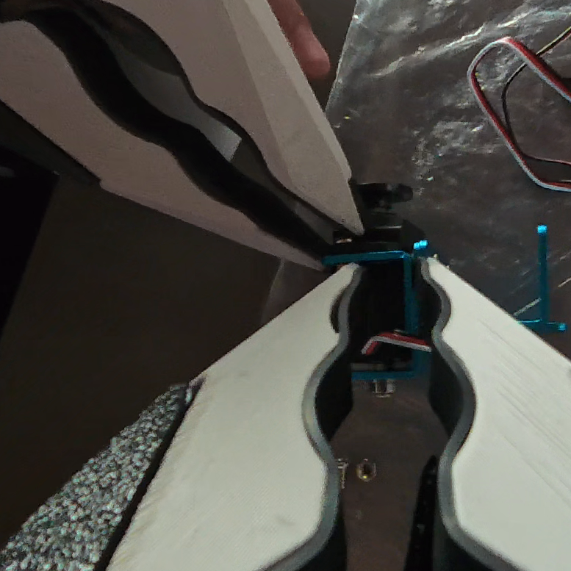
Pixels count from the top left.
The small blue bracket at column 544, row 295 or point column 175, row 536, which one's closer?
Point column 175, row 536.
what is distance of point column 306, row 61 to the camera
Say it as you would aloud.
Seventeen centimetres.
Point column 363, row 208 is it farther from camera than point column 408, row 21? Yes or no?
No.
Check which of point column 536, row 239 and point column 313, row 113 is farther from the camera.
Point column 536, row 239.
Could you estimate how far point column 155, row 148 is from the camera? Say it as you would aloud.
Sixteen centimetres.
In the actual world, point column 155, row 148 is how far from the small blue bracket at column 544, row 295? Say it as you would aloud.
Twelve centimetres.
